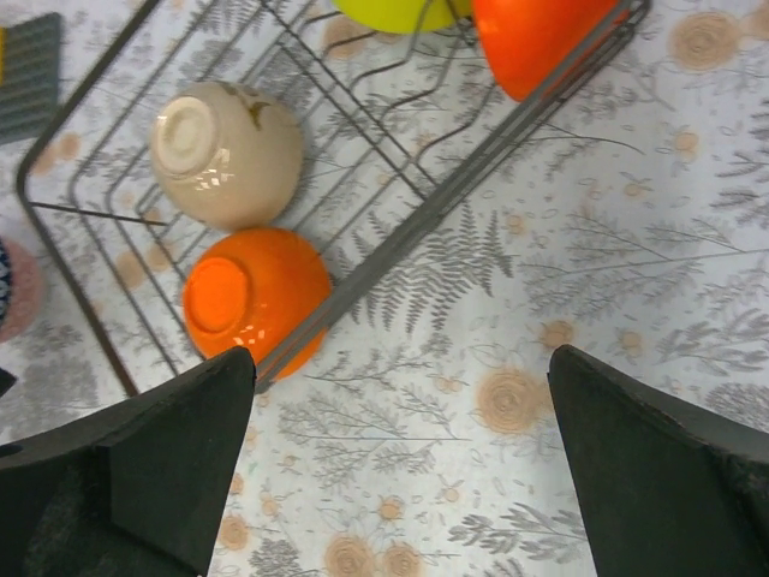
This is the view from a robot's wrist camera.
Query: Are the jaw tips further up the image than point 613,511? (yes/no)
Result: Yes.
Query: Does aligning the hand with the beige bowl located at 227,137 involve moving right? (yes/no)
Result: No.
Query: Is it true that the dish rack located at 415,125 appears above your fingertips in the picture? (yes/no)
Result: Yes.
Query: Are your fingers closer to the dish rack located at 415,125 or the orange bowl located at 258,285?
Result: The orange bowl.
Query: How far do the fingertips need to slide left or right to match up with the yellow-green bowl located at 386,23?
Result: 0.4 in to the left.
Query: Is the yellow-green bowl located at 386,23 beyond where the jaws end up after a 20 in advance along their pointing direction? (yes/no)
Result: No.
